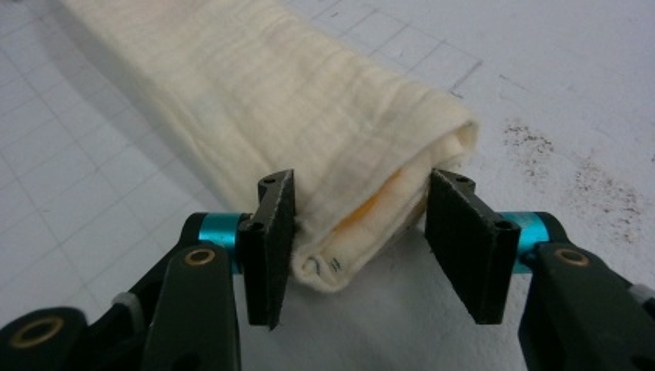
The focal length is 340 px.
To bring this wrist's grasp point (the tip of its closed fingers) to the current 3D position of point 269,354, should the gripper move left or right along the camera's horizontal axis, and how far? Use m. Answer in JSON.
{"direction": "left", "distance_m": 0.025}

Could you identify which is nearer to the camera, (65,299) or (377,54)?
(65,299)

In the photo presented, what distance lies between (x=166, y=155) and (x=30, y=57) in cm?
10.6

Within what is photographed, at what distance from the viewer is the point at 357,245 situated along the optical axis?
0.09m

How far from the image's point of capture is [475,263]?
0.07 metres

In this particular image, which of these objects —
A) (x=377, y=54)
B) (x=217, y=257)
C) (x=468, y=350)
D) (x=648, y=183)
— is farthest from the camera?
(x=377, y=54)

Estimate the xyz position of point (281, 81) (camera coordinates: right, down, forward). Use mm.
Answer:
(-18, -42, 135)

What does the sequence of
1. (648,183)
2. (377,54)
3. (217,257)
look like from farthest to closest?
1. (377,54)
2. (648,183)
3. (217,257)

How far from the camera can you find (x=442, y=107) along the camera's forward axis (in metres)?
0.10

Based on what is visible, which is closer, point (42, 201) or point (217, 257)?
point (217, 257)

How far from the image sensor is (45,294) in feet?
0.35

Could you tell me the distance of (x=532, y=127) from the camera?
12.7 cm

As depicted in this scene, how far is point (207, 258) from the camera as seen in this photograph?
0.204 feet

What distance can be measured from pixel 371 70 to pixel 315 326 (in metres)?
0.09

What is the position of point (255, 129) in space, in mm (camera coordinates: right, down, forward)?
(-26, -21, 121)

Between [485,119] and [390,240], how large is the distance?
0.230ft

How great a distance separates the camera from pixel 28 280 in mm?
109

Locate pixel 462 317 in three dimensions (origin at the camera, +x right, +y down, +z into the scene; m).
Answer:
(0.039, 0.038, 0.095)

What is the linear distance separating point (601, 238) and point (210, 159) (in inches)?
5.12

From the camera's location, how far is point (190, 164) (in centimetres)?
12.7

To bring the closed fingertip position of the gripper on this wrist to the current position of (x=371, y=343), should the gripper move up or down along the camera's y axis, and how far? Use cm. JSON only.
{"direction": "down", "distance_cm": 3.6}

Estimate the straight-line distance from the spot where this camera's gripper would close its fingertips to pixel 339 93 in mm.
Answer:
44

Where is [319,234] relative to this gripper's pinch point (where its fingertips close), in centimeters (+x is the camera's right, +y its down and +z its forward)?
(-1.1, 0.5, -2.0)

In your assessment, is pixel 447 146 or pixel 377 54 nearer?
pixel 447 146

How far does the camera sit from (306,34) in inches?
5.79

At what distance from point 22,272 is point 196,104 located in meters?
0.08

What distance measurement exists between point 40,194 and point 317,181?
0.11 metres
